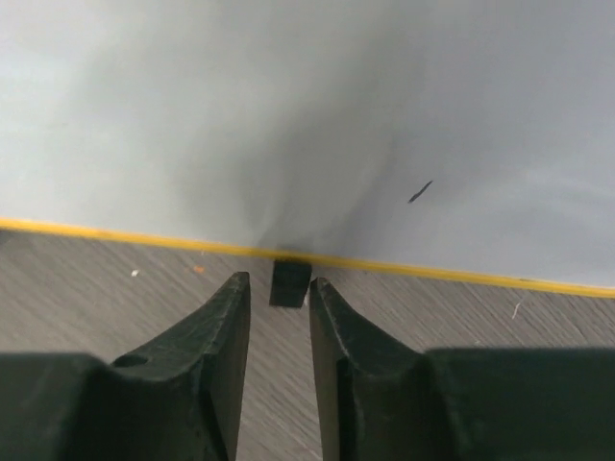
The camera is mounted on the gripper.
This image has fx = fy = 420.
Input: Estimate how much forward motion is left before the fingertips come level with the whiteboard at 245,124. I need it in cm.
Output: The whiteboard at 245,124: 5.6 cm.
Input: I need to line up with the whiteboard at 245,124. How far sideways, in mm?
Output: Close to 13 mm left.
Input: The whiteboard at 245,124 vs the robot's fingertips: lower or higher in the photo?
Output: The whiteboard at 245,124 is higher in the photo.
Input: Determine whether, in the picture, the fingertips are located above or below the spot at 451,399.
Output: In the picture, the fingertips are above the spot at 451,399.
